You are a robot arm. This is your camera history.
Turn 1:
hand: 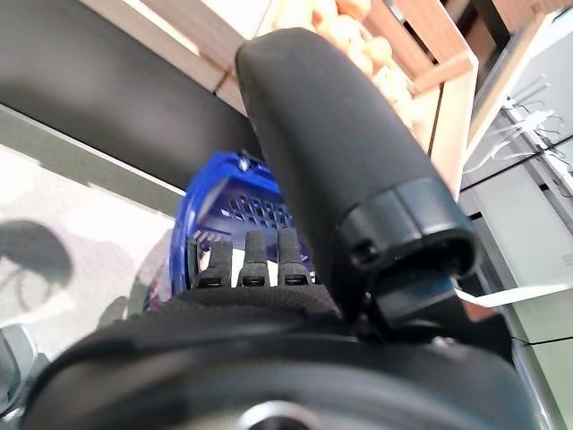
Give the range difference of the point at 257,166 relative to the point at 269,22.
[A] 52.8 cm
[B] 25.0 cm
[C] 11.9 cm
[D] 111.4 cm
C
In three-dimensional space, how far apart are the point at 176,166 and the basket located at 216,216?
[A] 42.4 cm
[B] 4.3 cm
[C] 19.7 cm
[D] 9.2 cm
C
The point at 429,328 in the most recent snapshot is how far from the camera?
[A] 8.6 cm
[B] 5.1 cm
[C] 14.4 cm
B
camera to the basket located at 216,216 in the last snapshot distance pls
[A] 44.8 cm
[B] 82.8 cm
A
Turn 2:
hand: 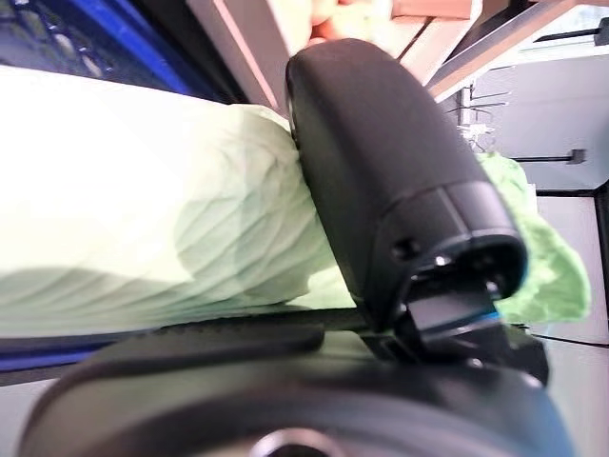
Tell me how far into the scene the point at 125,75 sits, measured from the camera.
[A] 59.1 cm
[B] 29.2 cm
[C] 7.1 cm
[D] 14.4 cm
B
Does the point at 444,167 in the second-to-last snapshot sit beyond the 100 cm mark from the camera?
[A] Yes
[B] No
B
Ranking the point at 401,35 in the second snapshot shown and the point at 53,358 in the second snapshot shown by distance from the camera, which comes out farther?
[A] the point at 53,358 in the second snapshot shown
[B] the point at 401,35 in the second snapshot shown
B
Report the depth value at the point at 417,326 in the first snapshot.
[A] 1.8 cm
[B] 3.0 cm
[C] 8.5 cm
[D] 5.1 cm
D
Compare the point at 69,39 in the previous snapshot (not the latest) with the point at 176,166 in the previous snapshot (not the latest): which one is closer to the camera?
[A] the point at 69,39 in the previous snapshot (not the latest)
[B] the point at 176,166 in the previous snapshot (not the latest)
A
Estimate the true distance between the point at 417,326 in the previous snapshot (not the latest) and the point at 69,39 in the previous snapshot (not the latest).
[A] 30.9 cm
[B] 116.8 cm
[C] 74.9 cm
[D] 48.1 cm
D
